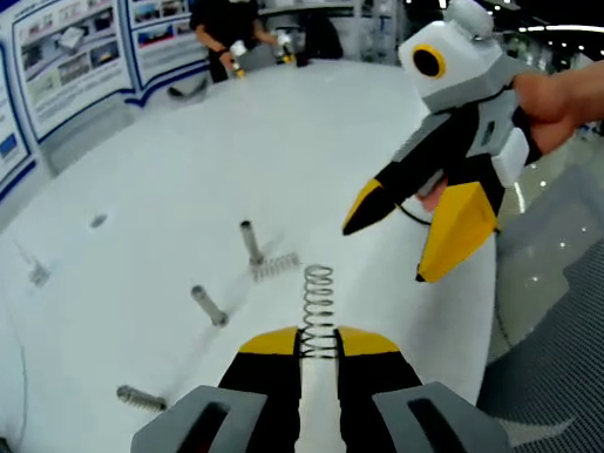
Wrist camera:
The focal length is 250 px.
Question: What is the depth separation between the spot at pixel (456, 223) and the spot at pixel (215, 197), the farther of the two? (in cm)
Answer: 26.8 cm

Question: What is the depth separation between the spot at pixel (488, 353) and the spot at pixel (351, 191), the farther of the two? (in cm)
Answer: 17.3 cm

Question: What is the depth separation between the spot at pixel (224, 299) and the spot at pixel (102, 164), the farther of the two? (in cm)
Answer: 28.8 cm

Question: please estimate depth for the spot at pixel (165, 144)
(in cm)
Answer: 54.5 cm

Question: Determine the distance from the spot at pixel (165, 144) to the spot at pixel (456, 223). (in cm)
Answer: 64.7 cm

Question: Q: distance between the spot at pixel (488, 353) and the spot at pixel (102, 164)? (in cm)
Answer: 89.5 cm

